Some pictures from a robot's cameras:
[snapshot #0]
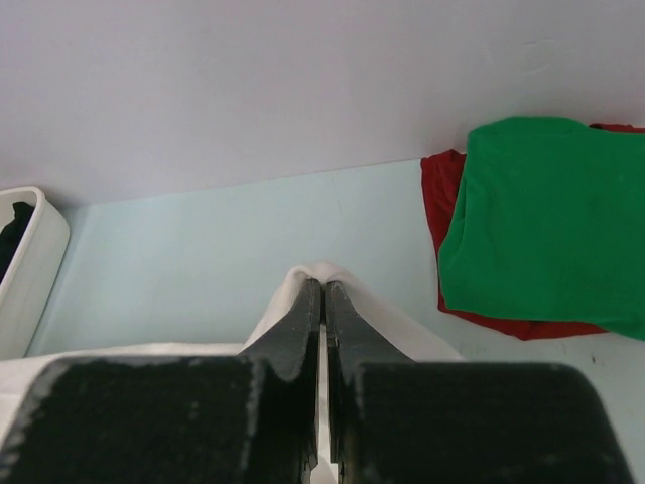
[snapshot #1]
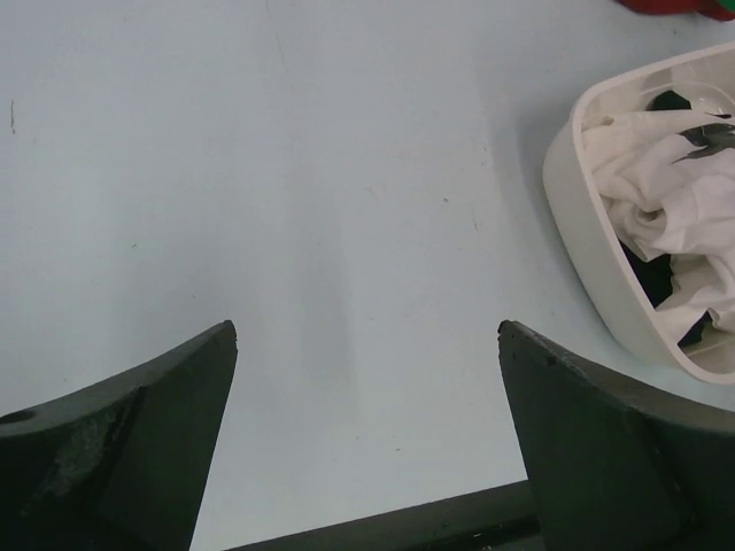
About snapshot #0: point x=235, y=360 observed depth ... 3cm.
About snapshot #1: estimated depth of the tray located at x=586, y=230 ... 38cm.
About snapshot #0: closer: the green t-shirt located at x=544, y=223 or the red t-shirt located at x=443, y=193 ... The green t-shirt.
